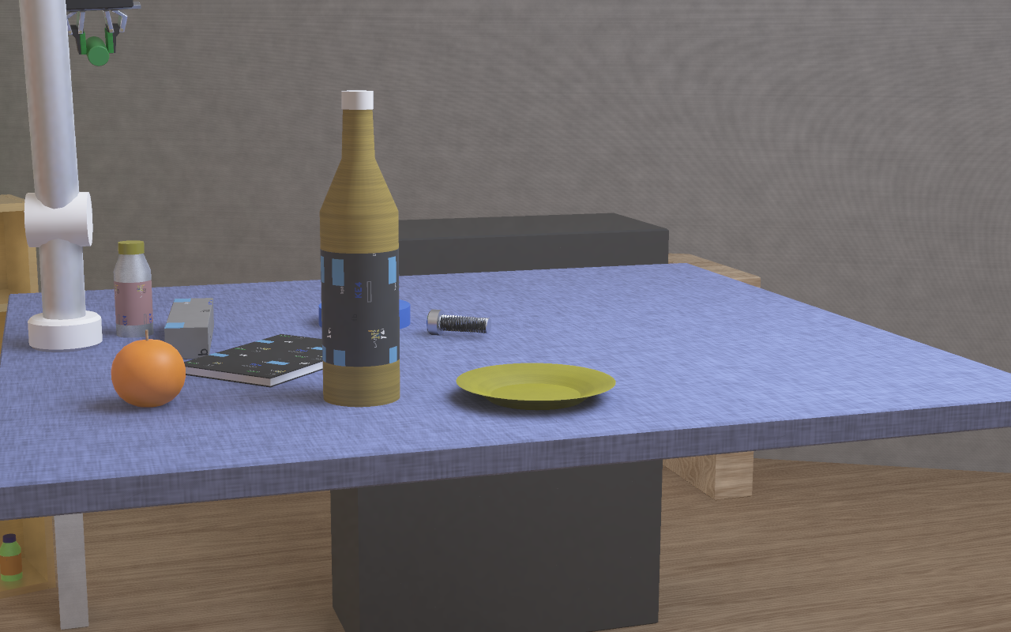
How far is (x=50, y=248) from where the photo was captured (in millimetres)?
1575

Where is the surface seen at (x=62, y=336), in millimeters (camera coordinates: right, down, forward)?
(-501, 23, 1578)

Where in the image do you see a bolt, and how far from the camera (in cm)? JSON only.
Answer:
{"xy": [456, 323], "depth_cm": 167.2}

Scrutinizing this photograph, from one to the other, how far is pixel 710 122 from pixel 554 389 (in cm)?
300.1

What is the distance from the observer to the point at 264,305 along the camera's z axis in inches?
73.90

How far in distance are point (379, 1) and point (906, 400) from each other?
3294 millimetres

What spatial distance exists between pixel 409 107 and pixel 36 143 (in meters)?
2.948

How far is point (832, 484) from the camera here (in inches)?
164.61

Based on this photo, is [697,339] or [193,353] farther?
[697,339]

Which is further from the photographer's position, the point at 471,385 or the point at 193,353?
the point at 193,353

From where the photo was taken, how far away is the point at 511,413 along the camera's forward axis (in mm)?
1330

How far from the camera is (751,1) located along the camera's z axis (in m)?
4.189

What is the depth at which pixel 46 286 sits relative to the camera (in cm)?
158.7

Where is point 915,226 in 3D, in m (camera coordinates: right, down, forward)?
(1.239, -0.271, 4.222)

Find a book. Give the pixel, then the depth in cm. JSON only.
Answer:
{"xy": [261, 361], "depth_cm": 149.8}

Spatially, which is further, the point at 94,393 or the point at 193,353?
the point at 193,353

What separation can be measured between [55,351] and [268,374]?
0.304 metres

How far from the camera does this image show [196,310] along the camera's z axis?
1640 millimetres

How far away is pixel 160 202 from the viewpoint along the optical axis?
4661 millimetres
